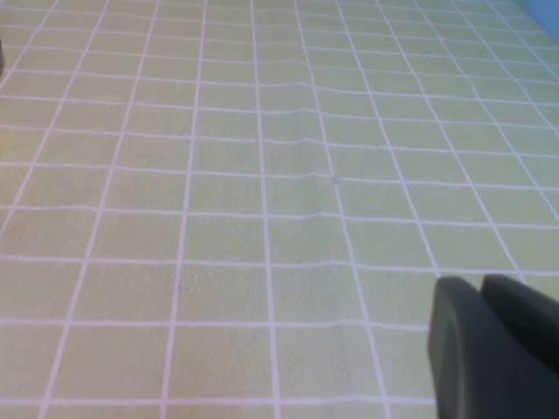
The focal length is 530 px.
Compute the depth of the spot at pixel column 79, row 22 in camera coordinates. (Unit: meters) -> 0.572 m
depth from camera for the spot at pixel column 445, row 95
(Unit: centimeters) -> 55.3 cm
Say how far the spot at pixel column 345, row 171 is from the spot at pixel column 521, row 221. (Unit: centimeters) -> 13.7 cm
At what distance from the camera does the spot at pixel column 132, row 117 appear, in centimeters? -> 45.2 cm
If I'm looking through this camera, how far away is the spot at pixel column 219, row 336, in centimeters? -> 29.2 cm
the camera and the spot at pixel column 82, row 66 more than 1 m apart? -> No
